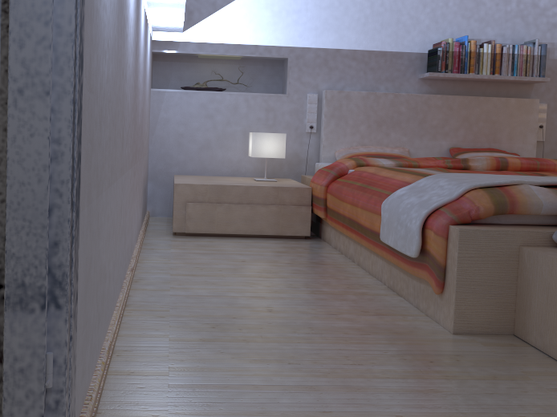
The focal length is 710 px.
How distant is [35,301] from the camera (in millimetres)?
1184

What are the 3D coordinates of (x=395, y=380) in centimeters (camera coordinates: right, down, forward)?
(31, 46, 196)

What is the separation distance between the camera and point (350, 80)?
5.38 m

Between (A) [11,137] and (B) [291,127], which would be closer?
(A) [11,137]

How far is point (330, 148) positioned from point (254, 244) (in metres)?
1.42

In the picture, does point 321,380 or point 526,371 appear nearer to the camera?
point 321,380

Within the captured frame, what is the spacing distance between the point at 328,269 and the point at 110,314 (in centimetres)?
154

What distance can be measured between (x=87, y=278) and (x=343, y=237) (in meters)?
2.57

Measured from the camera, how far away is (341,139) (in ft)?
17.4

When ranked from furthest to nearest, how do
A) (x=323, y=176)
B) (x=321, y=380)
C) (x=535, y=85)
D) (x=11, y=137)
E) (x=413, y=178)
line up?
(x=535, y=85), (x=323, y=176), (x=413, y=178), (x=321, y=380), (x=11, y=137)

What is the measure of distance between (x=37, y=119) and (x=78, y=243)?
0.81ft

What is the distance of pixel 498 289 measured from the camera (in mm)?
2467

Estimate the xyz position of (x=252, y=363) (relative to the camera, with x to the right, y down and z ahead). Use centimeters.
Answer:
(-7, 44, 202)

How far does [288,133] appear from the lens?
5.36 m

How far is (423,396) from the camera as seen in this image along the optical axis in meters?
1.85

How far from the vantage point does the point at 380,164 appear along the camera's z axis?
170 inches

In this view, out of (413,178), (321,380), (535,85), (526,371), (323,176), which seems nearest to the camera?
(321,380)

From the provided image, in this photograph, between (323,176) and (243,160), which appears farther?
(243,160)

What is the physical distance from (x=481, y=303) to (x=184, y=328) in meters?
1.00

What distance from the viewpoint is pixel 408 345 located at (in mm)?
2298

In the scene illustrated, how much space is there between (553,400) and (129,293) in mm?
1570

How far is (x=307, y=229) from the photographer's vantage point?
4.48 m

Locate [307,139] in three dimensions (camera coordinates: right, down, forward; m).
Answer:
(0.22, -0.52, 5.38)
